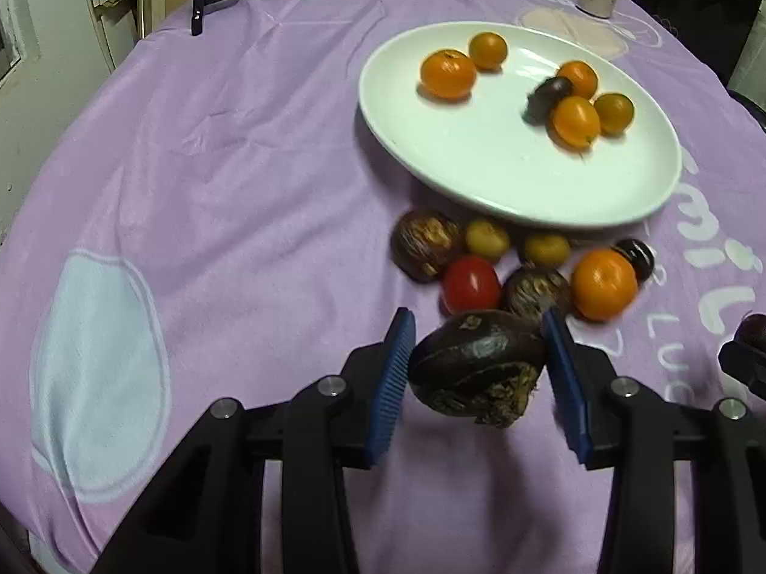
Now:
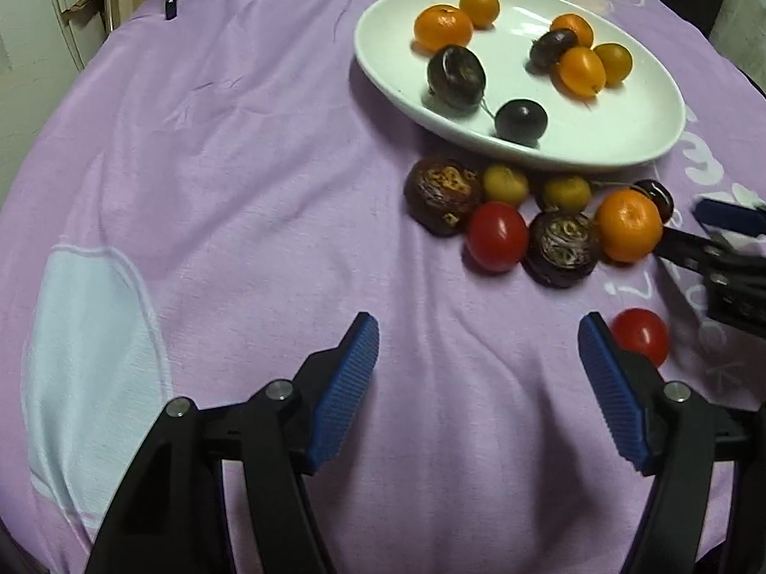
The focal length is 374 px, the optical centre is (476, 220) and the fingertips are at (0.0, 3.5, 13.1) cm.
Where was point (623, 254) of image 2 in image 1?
[594, 312]
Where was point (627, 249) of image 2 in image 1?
[598, 308]
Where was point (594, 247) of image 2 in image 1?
[563, 305]
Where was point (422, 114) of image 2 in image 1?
[411, 166]
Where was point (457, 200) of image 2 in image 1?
[437, 253]
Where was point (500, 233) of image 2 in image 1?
[472, 288]
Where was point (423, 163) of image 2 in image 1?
[410, 213]
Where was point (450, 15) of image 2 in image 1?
[454, 61]
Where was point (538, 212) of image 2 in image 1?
[517, 267]
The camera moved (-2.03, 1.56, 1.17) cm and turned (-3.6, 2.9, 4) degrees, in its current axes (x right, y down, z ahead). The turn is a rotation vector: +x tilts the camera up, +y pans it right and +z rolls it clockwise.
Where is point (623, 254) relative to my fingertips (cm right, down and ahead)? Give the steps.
In image 1: (594, 312)
Lens distortion: small
Without the rotation = (594, 312) rotated by (3.6, -2.9, -4) degrees = (577, 279)
Parallax in x = 577 − 623 = -46 px
Pixels from centre = 577 − 476 = 101 px
Depth = (focal length × move right − pixels from centre × move ahead) ÷ parallax = (374 × (-2.03) − 101 × 1.17) ÷ (-46) = (-759.22 − 118.17) ÷ (-46) = -877.39 ÷ (-46) = 19.1 cm
Right of the camera ≈ 7.9 cm
Down from the camera ≈ 1.8 cm
Offset = (right, down, depth) − fingertips = (7.9, 1.8, 19.1) − (0.0, 3.5, 13.1) = (7.9, -1.7, 6.0) cm
Between the fingers? no
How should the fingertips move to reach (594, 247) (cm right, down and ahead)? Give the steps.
In image 1: (563, 305)
Lens distortion: small
Without the rotation = (563, 305) rotated by (3.6, -2.9, -4) degrees = (547, 274)
Parallax in x = 547 − 594 = -47 px
Pixels from centre = 547 − 476 = 71 px
Depth = (focal length × move right − pixels from centre × move ahead) ÷ parallax = (374 × (-2.03) − 71 × 1.17) ÷ (-47) = (-759.22 − 83.07) ÷ (-47) = -842.29 ÷ (-47) = 17.9 cm
Right of the camera ≈ 5.8 cm
Down from the camera ≈ 1.3 cm
Offset = (right, down, depth) − fingertips = (5.8, 1.3, 17.9) − (0.0, 3.5, 13.1) = (5.8, -2.2, 4.8) cm
Between the fingers? no
